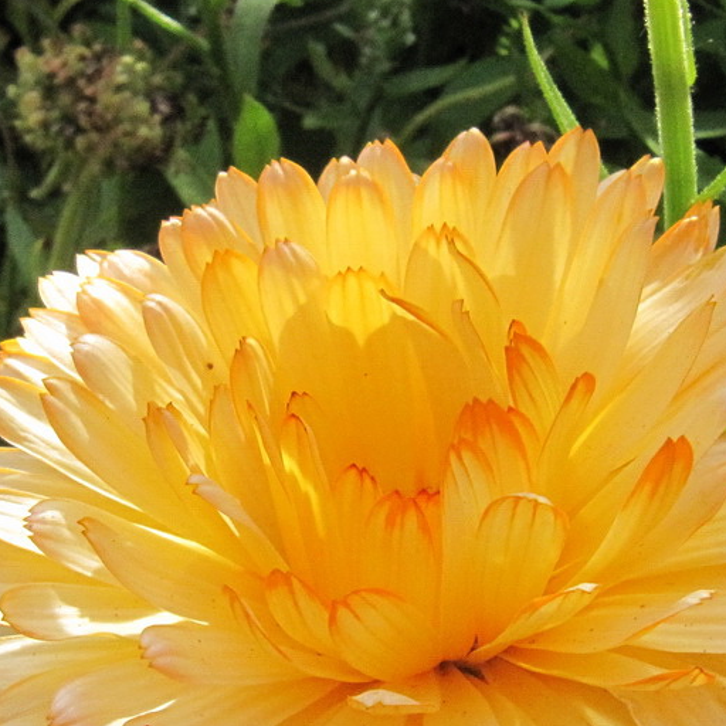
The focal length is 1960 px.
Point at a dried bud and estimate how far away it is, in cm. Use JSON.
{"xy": [92, 102], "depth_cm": 23.1}
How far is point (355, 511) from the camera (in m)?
0.17
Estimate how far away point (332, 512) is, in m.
0.17
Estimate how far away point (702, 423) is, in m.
0.16
